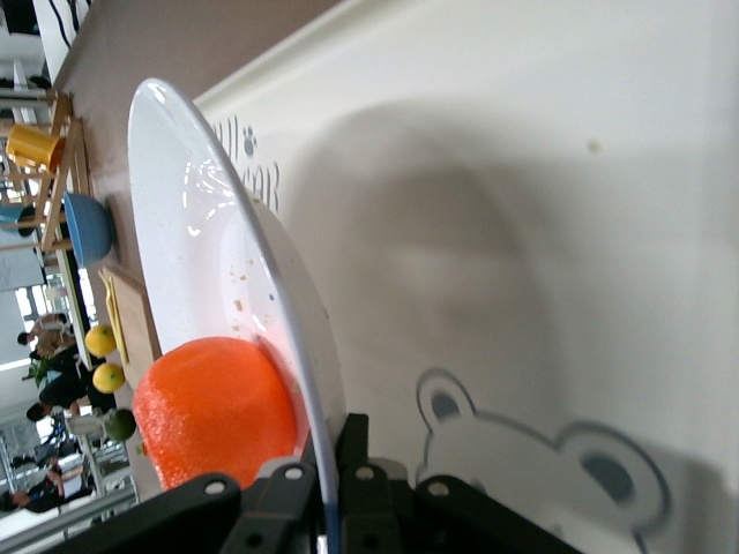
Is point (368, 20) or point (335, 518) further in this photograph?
point (368, 20)

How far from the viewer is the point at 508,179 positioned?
0.145 metres

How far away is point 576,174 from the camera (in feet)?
0.416

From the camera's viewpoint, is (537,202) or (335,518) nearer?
(335,518)

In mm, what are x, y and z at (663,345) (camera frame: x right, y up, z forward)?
(77, -18, 118)

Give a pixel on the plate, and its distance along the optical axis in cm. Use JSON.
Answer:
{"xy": [221, 254], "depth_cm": 22.1}

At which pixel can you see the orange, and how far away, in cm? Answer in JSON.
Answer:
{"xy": [213, 411], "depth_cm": 17.2}

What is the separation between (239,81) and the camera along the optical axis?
0.277 metres

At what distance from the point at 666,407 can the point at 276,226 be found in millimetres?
120

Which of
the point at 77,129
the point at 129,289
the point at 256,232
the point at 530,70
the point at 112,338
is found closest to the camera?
the point at 256,232

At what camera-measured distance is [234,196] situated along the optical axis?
0.366ft

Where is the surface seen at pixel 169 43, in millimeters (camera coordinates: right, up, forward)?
(-168, 195, 367)

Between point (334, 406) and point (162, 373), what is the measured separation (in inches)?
3.64

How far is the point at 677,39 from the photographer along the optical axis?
102 millimetres

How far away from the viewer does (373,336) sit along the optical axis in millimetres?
217

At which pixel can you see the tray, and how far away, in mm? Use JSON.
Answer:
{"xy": [520, 230], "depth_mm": 145}

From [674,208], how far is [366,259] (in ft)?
0.418

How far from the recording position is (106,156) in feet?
2.197

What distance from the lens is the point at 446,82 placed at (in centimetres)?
15.7
